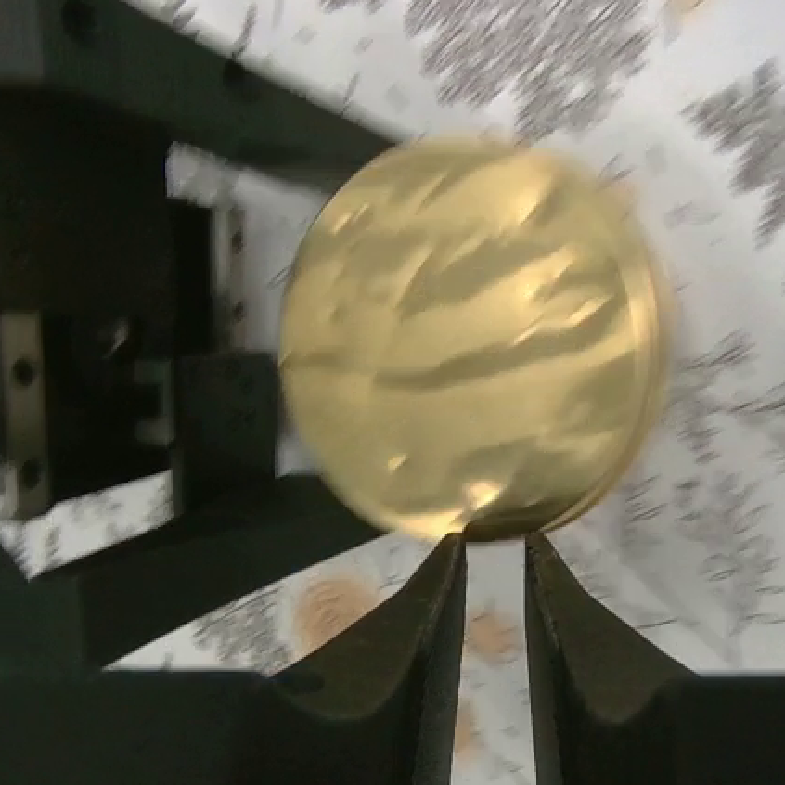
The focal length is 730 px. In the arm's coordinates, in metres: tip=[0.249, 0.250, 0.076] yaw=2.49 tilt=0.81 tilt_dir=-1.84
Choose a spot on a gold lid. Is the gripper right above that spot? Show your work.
Gold lid: pixel (472, 338)
Spot straight below the gripper: (579, 490)
Gap right in the picture ≈ -0.003 m
Gap up in the picture ≈ 0.042 m
Picture right, in the arm's axes = (cos(yaw), sin(yaw)) = (cos(2.49), sin(2.49)) = (-0.795, 0.606)
Picture up, in the arm's axes = (-sin(yaw), cos(yaw)) = (-0.606, -0.795)
Move = gap right × picture right + gap up × picture up = -0.003 × (-0.795, 0.606) + 0.042 × (-0.606, -0.795) = (-0.023, -0.035) m
New position = tip + move = (0.249, 0.250) + (-0.023, -0.035) = (0.226, 0.215) m
Distance to move = √((-0.023)² + (-0.035)²) = 0.042 m
Lined up (within 0.02 m)? 0.042 ≥ 0.02, so no
